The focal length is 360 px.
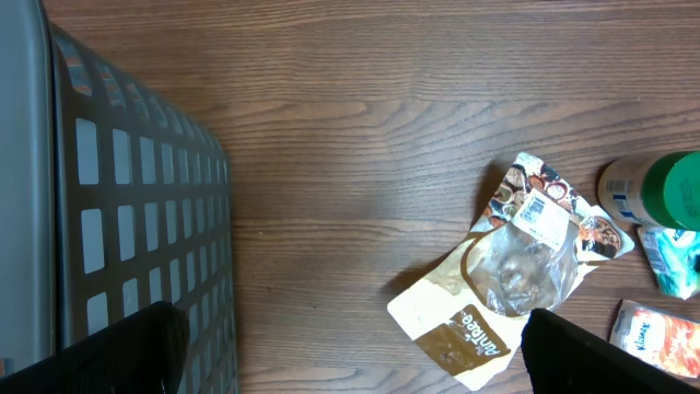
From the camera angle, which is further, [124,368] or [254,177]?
[254,177]

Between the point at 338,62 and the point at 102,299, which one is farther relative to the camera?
the point at 338,62

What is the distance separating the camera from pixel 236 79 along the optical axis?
37.6 cm

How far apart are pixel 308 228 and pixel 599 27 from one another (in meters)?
0.36

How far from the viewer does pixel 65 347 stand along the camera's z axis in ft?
0.38

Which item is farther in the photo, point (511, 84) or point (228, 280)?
point (511, 84)

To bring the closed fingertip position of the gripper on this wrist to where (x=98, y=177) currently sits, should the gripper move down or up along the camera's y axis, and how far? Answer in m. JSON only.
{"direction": "up", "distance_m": 0.042}

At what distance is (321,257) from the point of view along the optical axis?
0.38 metres

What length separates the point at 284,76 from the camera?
0.37 m

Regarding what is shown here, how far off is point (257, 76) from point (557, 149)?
1.055ft

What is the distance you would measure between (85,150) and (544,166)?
13.08 inches

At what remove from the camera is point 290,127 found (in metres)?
0.38

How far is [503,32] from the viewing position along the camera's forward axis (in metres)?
0.36

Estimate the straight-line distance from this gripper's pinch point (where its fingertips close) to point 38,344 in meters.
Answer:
0.10

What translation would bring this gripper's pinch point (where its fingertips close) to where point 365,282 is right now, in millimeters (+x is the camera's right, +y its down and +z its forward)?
(16, 56, 284)

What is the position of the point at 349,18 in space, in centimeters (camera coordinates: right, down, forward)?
(-0.2, -18.8, 36.8)

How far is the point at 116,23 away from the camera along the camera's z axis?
0.38 m

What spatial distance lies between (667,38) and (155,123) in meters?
0.47

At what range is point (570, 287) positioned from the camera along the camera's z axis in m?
0.34

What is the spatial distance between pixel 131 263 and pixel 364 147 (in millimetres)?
254

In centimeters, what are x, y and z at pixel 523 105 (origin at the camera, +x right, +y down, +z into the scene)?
(17.7, -9.6, 36.4)

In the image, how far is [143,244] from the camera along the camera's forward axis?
17.5 cm

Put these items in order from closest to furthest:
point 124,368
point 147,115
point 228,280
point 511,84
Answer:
point 124,368, point 147,115, point 228,280, point 511,84

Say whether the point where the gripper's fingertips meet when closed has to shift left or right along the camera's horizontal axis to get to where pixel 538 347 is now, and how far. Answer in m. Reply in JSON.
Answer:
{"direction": "right", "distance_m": 0.048}

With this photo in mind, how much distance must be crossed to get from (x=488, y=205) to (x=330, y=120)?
0.587 ft

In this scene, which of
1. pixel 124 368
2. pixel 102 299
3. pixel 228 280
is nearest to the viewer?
pixel 124 368

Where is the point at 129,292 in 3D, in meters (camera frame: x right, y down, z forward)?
(-0.100, 0.043, 0.159)
